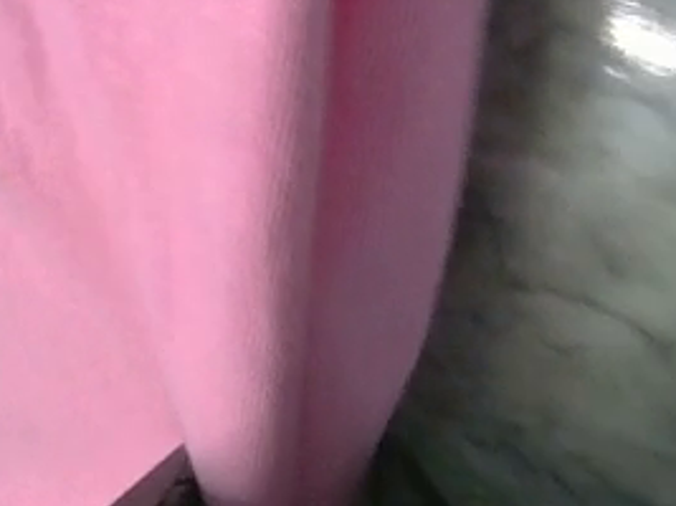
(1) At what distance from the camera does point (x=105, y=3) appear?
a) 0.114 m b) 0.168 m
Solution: a) 0.114 m
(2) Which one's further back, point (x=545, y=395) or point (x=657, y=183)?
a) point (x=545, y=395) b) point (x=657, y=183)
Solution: a) point (x=545, y=395)
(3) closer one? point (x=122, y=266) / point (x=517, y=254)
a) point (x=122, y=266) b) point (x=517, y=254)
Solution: b) point (x=517, y=254)
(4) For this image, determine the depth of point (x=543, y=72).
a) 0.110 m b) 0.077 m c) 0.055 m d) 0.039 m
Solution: a) 0.110 m
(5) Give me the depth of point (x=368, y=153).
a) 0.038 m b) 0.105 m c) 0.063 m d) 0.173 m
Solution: b) 0.105 m
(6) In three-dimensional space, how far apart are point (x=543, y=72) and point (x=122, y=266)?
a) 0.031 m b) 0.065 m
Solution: b) 0.065 m
